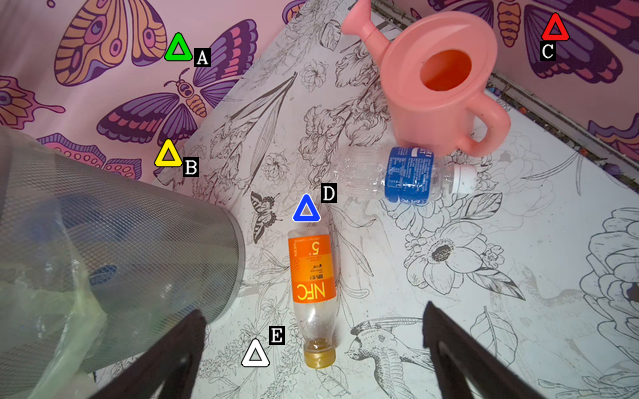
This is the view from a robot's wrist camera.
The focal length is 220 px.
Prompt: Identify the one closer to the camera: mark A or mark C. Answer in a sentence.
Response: That's mark C.

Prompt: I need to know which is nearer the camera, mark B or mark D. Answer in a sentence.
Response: Mark D is closer to the camera.

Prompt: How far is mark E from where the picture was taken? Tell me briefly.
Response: Looks like 357 mm.

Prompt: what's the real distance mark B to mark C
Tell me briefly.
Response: Best guess: 701 mm.

